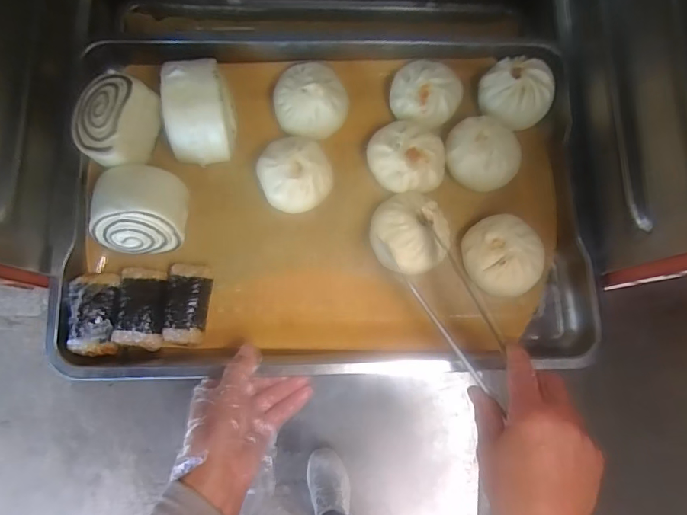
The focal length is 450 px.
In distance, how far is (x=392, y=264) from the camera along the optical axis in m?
0.490

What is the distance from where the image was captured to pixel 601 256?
1.614 ft

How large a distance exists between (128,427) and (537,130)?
1091 millimetres

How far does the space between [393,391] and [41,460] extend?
856 millimetres

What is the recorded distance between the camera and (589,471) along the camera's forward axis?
1.101 feet

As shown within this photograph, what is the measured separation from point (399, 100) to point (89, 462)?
1.082 metres

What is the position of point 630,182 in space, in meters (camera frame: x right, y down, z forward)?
(0.276, -0.073, 0.435)

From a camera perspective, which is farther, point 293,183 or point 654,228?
point 293,183

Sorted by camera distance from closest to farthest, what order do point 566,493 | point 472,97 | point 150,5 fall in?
1. point 566,493
2. point 150,5
3. point 472,97

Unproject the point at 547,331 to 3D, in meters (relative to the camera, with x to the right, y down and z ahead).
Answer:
(0.231, 0.084, 0.511)

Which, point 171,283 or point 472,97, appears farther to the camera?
point 472,97

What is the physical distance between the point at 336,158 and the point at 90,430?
3.119 ft

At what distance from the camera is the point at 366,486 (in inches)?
45.14

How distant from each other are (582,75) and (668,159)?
175 millimetres

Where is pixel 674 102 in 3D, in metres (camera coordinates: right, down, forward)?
(0.279, -0.131, 0.381)

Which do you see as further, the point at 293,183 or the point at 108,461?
the point at 108,461

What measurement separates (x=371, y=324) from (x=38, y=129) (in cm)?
38.6

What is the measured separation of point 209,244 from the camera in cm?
50.9

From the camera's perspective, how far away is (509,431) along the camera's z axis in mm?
343

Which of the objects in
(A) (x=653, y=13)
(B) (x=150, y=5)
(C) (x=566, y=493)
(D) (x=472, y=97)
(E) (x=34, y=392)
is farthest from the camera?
(E) (x=34, y=392)

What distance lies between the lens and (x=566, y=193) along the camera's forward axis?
1.652 ft

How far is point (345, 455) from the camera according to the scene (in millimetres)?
1150

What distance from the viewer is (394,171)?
0.506 metres
